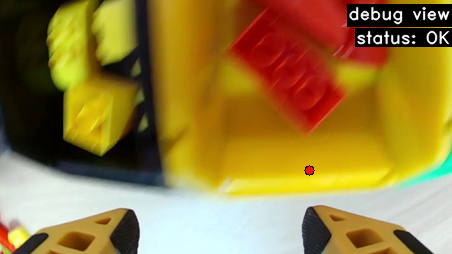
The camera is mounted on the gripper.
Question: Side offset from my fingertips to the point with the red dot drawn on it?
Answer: right by 4.7 cm

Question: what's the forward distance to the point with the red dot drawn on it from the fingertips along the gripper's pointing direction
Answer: 3.8 cm

